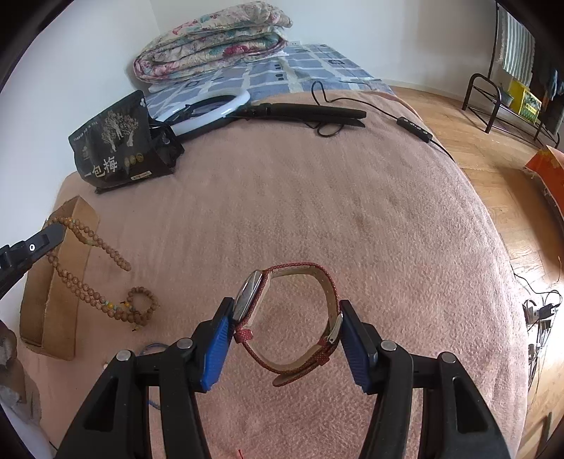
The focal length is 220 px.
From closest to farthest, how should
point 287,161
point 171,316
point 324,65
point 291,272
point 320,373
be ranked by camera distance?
point 291,272, point 320,373, point 171,316, point 287,161, point 324,65

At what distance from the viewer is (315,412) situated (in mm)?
134

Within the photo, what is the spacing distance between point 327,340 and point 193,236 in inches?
7.51

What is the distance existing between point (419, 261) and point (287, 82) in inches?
22.54

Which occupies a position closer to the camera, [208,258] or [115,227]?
[208,258]

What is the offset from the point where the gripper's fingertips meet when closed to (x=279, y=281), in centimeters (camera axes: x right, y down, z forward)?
(-0.5, -0.4, 6.2)

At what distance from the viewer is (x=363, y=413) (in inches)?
4.98

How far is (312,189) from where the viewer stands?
0.24 m

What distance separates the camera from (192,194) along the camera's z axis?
0.27 meters

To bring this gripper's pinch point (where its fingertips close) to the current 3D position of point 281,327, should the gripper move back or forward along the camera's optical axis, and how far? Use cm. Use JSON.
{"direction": "forward", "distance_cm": 4.3}

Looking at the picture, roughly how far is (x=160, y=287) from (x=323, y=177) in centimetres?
22.6

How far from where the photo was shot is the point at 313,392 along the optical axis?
0.14 metres

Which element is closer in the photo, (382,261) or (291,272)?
(291,272)

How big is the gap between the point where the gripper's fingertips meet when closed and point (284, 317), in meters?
0.05

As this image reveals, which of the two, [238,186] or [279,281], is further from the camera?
[238,186]

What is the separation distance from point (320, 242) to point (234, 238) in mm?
88

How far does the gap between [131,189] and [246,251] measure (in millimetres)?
271

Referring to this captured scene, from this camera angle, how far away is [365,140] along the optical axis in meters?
0.28

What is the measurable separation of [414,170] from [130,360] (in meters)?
0.33

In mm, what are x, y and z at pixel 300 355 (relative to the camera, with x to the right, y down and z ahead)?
(14, 88, 159)

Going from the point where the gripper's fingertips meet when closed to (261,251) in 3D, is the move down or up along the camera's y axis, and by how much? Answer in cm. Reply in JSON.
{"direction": "up", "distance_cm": 3.0}

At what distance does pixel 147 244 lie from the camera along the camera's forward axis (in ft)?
0.77

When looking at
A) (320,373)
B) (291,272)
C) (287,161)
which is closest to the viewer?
(291,272)

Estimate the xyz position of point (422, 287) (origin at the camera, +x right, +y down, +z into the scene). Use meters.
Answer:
(0.130, 0.039, 0.170)

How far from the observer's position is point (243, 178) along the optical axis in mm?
267

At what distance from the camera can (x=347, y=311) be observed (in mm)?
100

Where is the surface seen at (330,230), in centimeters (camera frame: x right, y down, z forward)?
(4.6, -1.5, 21.2)
